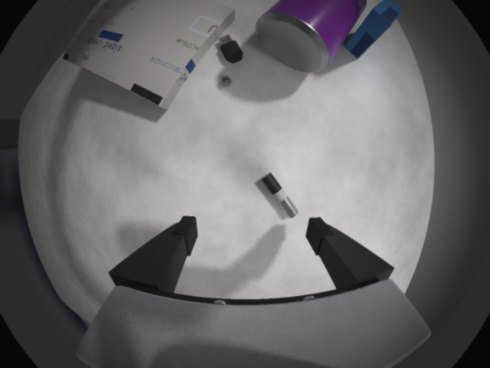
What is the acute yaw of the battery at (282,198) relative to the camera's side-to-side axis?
53°.
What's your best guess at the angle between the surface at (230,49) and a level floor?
0°.
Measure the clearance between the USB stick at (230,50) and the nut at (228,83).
15 millimeters.
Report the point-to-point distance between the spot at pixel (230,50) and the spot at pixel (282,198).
147 millimeters.
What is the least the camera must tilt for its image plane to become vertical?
79°.
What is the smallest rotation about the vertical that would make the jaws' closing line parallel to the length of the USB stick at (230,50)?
66°.
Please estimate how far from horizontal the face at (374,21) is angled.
90°.
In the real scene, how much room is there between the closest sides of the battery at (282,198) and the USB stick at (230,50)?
111 millimeters.
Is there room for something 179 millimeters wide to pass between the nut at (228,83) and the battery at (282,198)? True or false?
False.
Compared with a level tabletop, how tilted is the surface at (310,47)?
90°.
